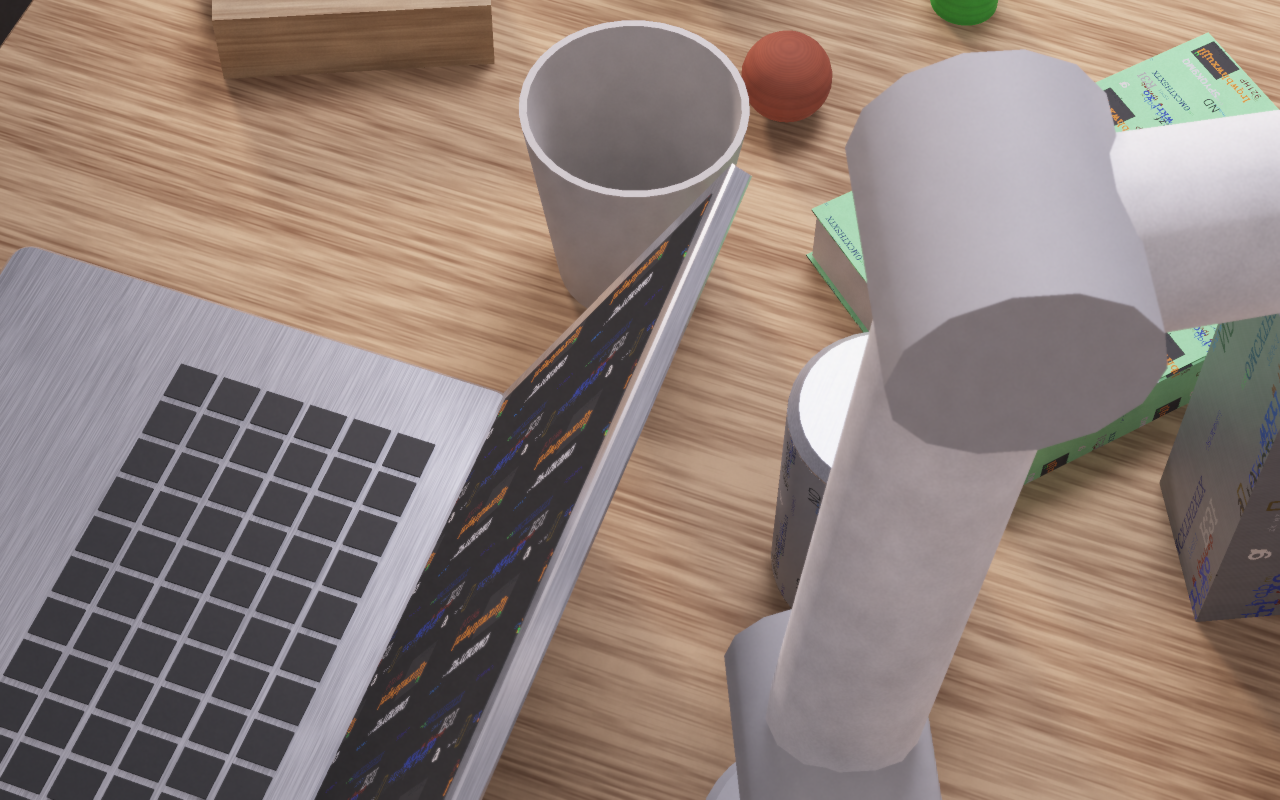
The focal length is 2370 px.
camera range to the cup at pixel column 626, row 138 (centimeters):
99
larger camera distance pixel column 932, row 748 or the ball at pixel column 787, row 76:
ball at pixel column 787, row 76
pixel column 1205, row 494 camera depth (centimeters):
88
measured depth of pixel column 74, row 625 (centimeters):
89
